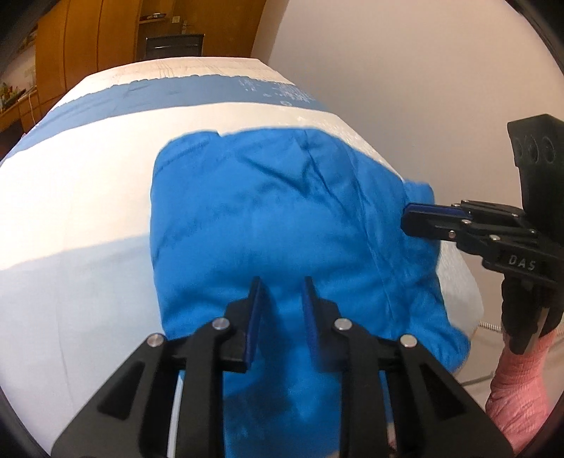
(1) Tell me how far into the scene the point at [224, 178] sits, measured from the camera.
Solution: Estimated at 0.136 meters.
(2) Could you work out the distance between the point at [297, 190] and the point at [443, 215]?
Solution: It comes to 0.092 meters.
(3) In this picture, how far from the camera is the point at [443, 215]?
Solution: It's about 0.099 meters away.
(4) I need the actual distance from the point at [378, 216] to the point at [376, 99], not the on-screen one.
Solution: Close to 1.092 meters.
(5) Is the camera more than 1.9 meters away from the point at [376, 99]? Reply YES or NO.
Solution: NO
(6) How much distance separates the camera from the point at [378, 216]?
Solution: Around 0.134 meters.
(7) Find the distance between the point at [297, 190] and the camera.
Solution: I'd say 0.135 meters.
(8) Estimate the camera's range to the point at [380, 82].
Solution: Its depth is about 0.821 meters.
